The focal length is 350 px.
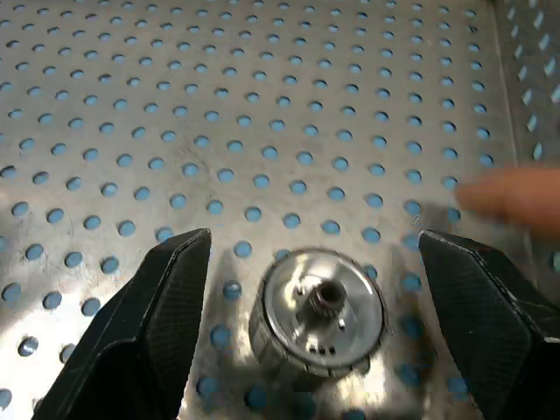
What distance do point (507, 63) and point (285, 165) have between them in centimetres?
12.3

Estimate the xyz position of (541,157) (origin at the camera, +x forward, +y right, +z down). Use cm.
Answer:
(13.3, 10.5, -2.1)

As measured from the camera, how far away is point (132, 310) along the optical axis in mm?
63

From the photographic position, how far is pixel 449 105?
153mm

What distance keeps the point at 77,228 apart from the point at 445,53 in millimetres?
183

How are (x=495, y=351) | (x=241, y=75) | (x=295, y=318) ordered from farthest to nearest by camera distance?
(x=241, y=75) → (x=295, y=318) → (x=495, y=351)

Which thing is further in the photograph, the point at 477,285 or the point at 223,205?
the point at 223,205

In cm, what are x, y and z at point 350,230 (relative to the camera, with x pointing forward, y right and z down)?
(12.4, 2.8, 0.7)

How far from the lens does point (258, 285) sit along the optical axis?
0.115 metres

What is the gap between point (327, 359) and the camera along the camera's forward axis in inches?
3.23

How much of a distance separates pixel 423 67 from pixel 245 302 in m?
0.137

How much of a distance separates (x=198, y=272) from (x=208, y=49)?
0.127m

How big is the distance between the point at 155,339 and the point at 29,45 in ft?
0.613

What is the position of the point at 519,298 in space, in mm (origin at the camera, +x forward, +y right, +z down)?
(63, 46, 16)

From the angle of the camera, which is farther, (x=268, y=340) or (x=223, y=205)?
(x=223, y=205)

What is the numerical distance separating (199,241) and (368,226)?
64 mm

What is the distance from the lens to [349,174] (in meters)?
0.135

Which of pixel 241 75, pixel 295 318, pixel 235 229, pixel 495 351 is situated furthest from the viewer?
pixel 241 75

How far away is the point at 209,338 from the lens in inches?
4.24

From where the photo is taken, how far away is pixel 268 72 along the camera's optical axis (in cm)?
16.2

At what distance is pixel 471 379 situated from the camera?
73mm

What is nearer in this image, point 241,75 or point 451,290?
point 451,290

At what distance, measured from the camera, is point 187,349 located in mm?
78
